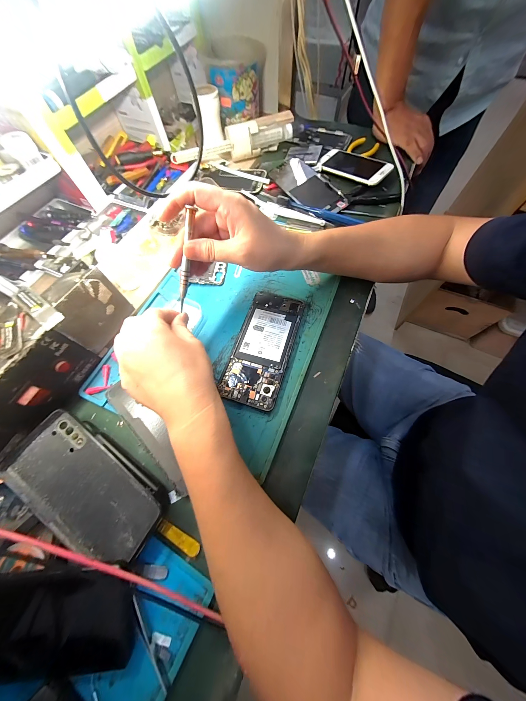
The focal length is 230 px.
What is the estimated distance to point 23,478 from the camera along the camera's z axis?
222mm

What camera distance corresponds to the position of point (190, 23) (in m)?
0.418

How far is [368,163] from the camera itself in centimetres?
42.9

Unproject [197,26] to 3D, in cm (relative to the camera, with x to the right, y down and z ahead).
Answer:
(-12.3, -61.1, 42.8)

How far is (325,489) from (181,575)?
306 mm

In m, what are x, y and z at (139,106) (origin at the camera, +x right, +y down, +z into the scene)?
(-0.236, -0.466, 0.434)

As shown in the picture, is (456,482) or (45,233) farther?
(45,233)

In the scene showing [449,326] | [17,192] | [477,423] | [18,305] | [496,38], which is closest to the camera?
[18,305]

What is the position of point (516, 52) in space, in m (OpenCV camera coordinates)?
(0.522, -0.615, 0.467)

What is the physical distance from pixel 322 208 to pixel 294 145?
0.728 ft

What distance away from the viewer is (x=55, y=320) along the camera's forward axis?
22.0 cm

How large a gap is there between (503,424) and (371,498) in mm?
248

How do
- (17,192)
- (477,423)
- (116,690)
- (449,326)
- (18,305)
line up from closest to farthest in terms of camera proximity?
(116,690)
(18,305)
(477,423)
(17,192)
(449,326)

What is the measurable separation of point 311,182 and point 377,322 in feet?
2.924

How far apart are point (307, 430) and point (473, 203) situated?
0.823 meters

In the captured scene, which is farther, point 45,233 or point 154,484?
point 45,233

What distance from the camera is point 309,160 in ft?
1.452

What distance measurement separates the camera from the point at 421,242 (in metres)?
0.285

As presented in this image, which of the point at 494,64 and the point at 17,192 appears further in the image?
the point at 494,64

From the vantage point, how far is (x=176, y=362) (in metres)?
0.192

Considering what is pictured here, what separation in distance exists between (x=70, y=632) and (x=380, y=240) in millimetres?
532

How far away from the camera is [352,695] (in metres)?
0.138

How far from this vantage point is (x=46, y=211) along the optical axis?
417 mm
